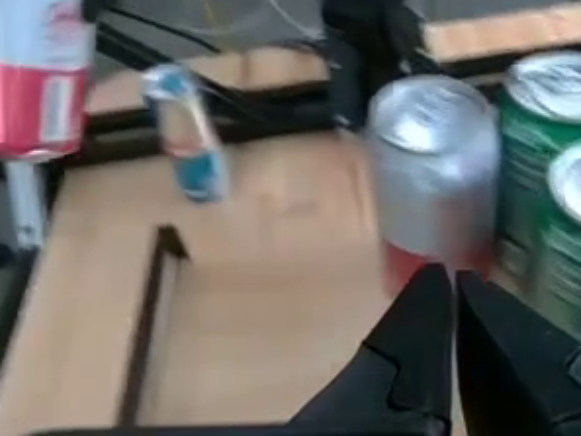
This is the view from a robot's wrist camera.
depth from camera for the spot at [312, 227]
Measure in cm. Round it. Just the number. 62
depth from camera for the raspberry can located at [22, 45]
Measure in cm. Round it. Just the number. 37
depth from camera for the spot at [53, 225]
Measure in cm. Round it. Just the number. 69
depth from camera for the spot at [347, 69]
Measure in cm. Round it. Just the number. 73
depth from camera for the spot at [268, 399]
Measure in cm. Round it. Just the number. 34
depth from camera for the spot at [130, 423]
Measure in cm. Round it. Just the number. 32
